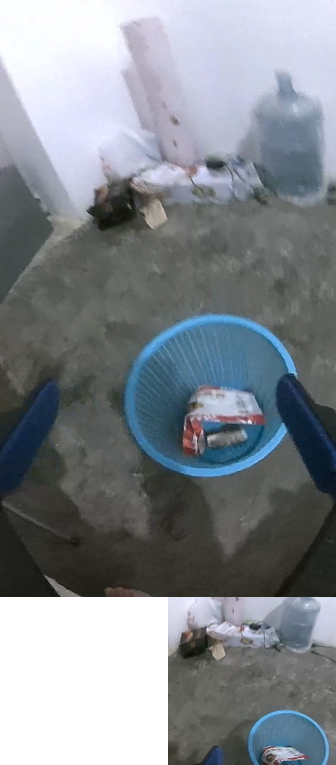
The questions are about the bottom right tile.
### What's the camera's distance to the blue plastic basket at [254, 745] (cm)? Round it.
50cm

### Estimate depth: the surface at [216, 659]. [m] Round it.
1.08m

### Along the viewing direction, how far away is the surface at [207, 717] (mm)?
775mm

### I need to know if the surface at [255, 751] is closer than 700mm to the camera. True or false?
true

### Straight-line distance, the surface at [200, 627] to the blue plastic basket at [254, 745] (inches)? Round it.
38in

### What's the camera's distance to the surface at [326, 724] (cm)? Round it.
76cm

